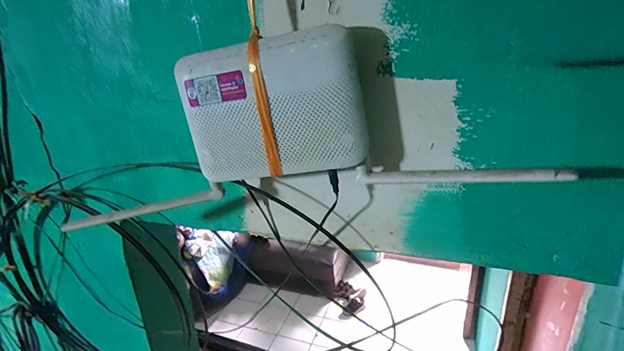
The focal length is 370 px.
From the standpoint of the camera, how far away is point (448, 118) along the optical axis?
12.72 inches

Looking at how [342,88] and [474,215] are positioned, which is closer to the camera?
[342,88]

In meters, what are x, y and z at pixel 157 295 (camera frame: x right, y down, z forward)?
(-0.237, 0.183, 0.561)

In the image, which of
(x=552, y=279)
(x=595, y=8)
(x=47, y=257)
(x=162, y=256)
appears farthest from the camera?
(x=552, y=279)

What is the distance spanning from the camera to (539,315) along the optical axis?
1.686 metres

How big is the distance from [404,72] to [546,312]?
174.6 cm

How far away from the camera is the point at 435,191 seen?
35.0 centimetres

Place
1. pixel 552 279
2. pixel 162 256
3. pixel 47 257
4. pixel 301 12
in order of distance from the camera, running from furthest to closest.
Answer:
pixel 552 279 > pixel 47 257 > pixel 162 256 > pixel 301 12

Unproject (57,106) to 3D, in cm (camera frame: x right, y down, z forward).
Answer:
(-34.3, -9.2, 49.4)

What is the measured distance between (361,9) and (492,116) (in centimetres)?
14.5

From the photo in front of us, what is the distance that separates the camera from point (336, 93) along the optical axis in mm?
312

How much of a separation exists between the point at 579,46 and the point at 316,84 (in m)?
0.199

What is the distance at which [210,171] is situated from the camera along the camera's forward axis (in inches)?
14.23

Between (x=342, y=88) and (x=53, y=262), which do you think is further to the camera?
(x=53, y=262)

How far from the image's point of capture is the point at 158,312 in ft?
1.870

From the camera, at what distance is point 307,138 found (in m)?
0.331

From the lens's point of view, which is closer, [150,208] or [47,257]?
[150,208]

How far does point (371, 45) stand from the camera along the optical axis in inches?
12.60

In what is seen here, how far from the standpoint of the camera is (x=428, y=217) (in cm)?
36.2

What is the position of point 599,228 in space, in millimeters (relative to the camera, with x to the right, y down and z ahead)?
(241, 45, 308)

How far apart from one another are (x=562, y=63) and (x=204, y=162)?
0.317 meters

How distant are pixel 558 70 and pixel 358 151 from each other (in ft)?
0.547

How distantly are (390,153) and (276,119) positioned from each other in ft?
0.369
